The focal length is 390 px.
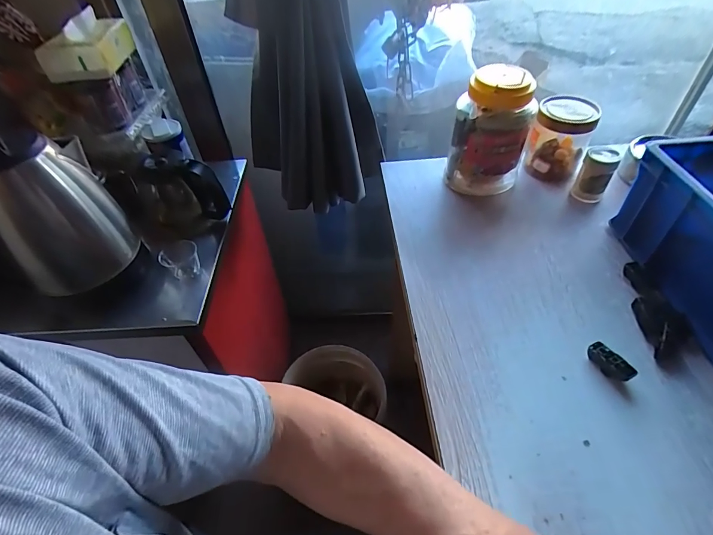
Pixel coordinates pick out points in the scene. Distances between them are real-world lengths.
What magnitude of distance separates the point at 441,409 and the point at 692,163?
1.459ft

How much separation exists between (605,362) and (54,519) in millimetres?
461

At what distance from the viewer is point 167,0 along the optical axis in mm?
598

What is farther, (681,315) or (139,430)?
(681,315)

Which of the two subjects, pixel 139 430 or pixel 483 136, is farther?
pixel 483 136

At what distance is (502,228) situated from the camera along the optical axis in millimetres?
569

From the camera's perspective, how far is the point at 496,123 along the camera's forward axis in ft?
1.75

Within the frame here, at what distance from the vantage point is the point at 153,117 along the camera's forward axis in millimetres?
658

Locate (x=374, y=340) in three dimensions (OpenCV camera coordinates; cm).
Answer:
(6.2, 24.9, 131.9)

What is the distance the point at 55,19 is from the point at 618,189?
0.87m

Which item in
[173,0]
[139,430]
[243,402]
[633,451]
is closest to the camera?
[139,430]

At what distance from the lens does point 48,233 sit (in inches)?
19.41

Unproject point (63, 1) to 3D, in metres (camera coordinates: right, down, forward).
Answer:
(-0.414, -0.375, 0.547)

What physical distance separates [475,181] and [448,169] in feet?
0.17

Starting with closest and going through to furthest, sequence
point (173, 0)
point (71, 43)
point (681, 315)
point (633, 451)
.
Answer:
point (633, 451) → point (681, 315) → point (71, 43) → point (173, 0)

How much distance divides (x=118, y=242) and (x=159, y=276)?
0.273 feet

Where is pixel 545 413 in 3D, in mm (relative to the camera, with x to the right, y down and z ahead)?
(188, 145, 386)

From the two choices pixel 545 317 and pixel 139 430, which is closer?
pixel 139 430

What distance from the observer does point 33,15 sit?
0.54 m

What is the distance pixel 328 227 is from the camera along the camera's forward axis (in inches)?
49.46

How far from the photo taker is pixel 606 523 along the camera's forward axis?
0.32m

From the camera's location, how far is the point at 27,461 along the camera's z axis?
190mm

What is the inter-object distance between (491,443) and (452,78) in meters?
0.94
